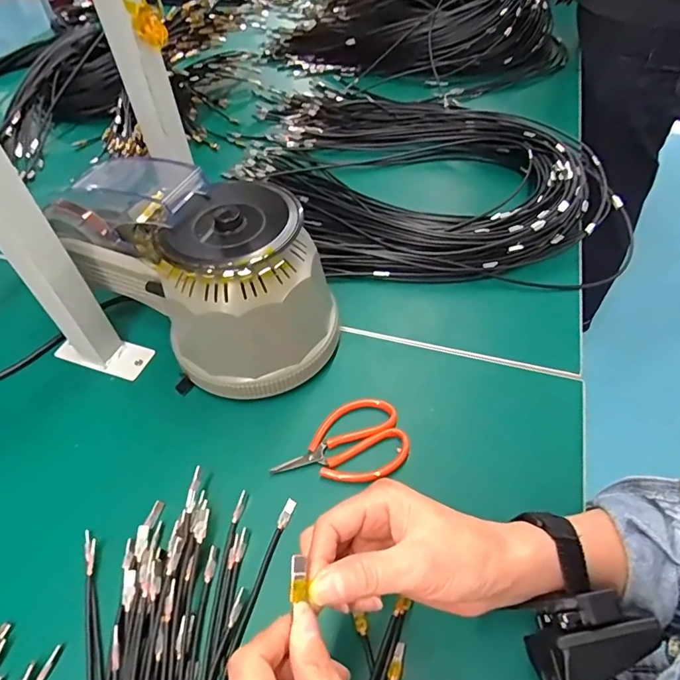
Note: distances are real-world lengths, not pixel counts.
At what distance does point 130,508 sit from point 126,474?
3.1 cm

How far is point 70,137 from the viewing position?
32.65 inches

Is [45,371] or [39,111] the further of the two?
[39,111]

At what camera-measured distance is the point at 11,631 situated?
32.6cm

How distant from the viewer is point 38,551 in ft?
1.175

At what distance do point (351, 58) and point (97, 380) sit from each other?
2.644ft

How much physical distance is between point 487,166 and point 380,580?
616 millimetres

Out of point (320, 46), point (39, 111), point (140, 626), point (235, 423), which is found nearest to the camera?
point (140, 626)

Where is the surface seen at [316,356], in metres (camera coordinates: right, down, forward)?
(-0.022, 0.016, 0.436)

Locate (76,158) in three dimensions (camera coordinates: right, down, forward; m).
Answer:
(-0.425, -0.293, 0.759)

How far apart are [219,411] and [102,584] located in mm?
154

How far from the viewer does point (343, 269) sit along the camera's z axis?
0.537 m

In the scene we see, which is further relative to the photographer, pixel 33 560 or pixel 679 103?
pixel 679 103

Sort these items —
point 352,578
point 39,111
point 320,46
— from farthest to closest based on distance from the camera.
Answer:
point 320,46
point 39,111
point 352,578

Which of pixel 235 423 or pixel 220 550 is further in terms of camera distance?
pixel 235 423

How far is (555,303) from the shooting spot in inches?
20.06

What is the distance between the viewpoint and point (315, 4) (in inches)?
44.73

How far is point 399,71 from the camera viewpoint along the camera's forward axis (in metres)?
0.890

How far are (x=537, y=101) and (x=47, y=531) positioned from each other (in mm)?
960

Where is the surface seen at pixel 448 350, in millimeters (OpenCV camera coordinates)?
(106, 11, 461)

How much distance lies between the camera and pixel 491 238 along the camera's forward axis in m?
0.533

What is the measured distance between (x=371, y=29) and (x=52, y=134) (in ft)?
2.031

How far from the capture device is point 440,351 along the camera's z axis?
1.518 ft
